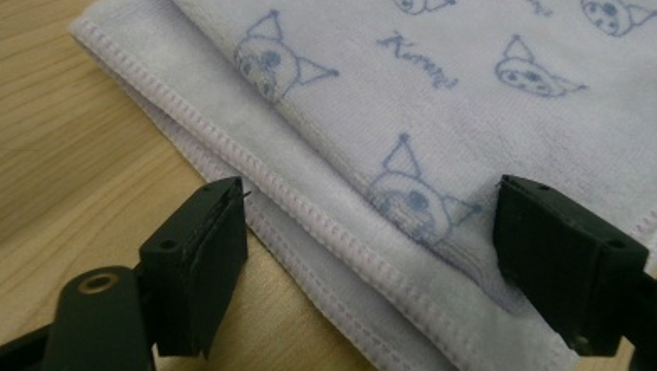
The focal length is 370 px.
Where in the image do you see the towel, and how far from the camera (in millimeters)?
(446, 86), 92 millimeters

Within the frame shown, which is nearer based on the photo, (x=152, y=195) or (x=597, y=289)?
(x=597, y=289)

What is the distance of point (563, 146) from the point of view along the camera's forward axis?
0.09 m

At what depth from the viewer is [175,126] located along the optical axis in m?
0.11

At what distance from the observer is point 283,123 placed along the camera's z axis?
0.10 meters

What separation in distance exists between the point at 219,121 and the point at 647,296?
0.339 ft

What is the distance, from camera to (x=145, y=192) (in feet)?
0.35

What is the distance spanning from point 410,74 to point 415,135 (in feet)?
0.09

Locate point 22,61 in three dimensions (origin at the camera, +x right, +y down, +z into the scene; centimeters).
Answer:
(-10.2, -4.1, 12.1)

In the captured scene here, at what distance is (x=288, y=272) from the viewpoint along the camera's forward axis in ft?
0.34

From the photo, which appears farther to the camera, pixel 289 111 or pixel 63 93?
pixel 63 93

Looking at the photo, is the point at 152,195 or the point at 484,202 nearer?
the point at 484,202

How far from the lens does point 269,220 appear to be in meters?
0.09

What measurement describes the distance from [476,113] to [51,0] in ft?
0.50

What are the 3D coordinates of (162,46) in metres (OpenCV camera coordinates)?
(-0.051, -0.043, 0.112)

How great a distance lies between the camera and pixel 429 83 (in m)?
0.09

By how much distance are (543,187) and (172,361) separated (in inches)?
3.55

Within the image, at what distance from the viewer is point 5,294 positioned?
0.09 metres
